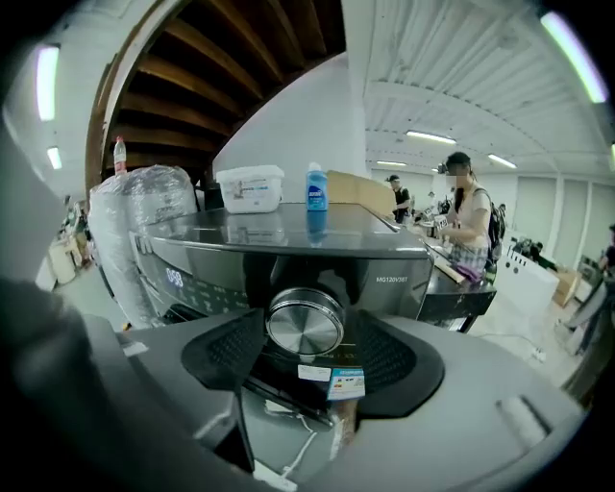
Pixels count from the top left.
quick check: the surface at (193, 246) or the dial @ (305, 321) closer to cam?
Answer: dial @ (305, 321)
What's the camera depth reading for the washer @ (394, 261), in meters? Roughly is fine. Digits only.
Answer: 0.10
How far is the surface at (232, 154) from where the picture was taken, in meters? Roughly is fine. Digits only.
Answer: 1.44
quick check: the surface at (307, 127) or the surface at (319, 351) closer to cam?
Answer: surface at (319, 351)
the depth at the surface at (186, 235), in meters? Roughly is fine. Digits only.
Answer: 0.16
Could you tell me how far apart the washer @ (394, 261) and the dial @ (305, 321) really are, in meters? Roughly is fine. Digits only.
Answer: 0.08
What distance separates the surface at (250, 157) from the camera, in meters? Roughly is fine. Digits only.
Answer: 1.43
